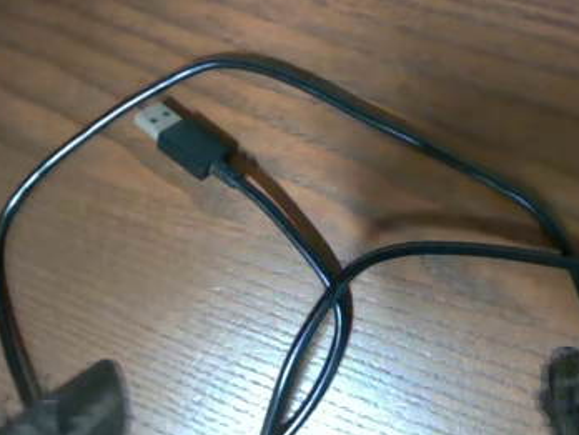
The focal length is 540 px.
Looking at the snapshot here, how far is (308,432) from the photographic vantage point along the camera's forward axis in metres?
0.18

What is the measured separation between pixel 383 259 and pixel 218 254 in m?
0.06

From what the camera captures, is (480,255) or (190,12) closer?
(480,255)

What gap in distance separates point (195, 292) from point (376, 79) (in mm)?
96

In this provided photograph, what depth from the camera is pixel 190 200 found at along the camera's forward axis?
19.4 cm

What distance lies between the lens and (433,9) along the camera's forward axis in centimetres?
17.2

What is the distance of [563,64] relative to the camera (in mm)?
160

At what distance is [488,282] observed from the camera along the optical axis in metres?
0.17

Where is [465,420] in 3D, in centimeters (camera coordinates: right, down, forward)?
(5.5, 6.4, 16.6)

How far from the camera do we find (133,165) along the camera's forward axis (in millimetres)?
201

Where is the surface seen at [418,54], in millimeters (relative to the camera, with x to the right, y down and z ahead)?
(42, -53, 173)

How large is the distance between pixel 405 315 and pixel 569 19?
105 millimetres

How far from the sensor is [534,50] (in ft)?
0.54

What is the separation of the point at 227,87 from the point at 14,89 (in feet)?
0.29

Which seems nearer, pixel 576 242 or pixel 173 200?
pixel 576 242

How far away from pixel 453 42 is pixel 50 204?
6.19 inches

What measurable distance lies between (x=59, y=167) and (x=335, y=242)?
4.35 inches

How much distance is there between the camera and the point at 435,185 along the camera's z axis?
17.0 centimetres

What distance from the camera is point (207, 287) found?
192 millimetres

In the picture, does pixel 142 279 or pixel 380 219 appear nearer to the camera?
pixel 380 219

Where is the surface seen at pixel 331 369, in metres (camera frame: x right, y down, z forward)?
(0.014, 0.050, 0.177)
